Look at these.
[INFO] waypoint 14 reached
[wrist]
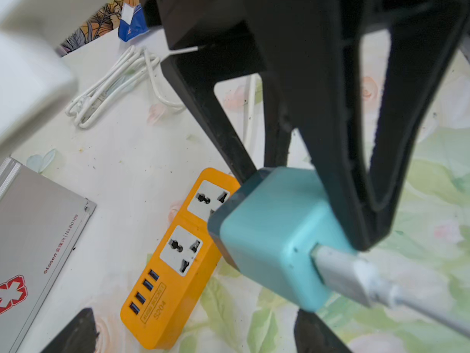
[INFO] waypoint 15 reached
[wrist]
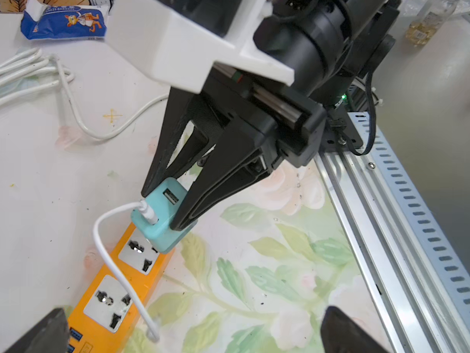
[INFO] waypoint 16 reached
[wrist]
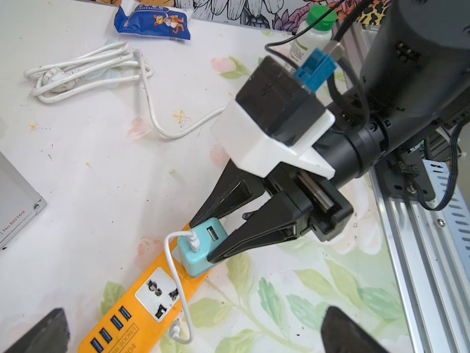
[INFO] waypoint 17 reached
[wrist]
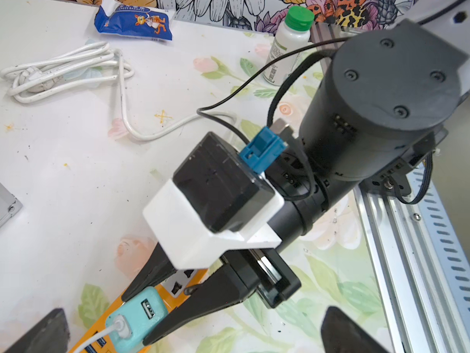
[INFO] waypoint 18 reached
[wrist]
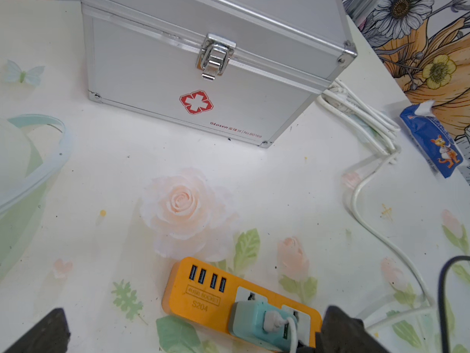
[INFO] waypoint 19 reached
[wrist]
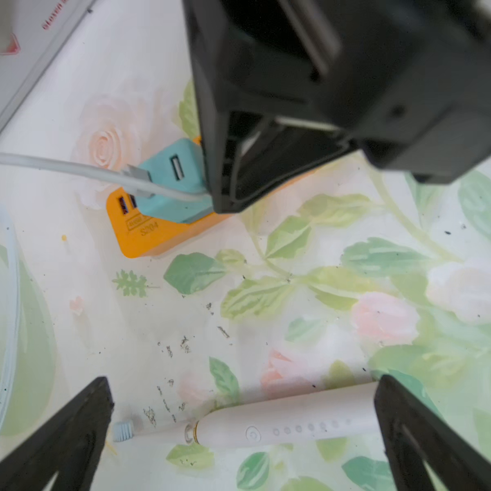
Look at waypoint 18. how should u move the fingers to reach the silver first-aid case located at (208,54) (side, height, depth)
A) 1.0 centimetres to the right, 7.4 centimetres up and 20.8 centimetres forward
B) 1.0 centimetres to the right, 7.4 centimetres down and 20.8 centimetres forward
A) 1.0 centimetres to the right, 7.4 centimetres up and 20.8 centimetres forward
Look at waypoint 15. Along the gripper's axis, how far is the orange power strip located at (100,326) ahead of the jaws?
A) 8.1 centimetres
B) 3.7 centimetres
A) 8.1 centimetres
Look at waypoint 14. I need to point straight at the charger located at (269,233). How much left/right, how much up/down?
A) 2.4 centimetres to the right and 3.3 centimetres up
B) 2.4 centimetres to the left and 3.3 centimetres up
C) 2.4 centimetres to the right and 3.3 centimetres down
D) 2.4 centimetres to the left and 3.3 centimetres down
A) 2.4 centimetres to the right and 3.3 centimetres up
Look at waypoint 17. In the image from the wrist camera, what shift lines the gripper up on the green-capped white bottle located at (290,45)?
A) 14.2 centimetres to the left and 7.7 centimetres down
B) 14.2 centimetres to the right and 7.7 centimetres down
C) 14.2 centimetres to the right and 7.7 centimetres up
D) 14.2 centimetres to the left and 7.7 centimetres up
C) 14.2 centimetres to the right and 7.7 centimetres up
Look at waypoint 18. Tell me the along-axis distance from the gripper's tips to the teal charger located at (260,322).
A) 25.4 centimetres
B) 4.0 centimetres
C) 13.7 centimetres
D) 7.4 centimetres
D) 7.4 centimetres
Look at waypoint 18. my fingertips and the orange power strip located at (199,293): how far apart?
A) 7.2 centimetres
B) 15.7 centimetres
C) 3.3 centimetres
B) 15.7 centimetres
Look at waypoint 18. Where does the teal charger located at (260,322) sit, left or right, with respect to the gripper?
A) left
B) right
B) right
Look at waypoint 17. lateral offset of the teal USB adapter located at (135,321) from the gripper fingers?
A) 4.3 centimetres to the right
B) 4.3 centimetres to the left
B) 4.3 centimetres to the left
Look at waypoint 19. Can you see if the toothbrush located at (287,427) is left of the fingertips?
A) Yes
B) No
B) No
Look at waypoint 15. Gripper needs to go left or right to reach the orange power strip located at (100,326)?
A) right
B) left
B) left
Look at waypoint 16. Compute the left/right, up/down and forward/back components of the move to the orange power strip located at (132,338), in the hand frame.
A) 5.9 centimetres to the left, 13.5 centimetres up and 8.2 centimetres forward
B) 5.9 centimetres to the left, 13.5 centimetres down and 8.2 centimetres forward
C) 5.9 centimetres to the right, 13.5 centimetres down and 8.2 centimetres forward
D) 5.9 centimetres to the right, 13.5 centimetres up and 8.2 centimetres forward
B) 5.9 centimetres to the left, 13.5 centimetres down and 8.2 centimetres forward
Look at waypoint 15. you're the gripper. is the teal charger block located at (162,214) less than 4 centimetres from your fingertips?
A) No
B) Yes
A) No
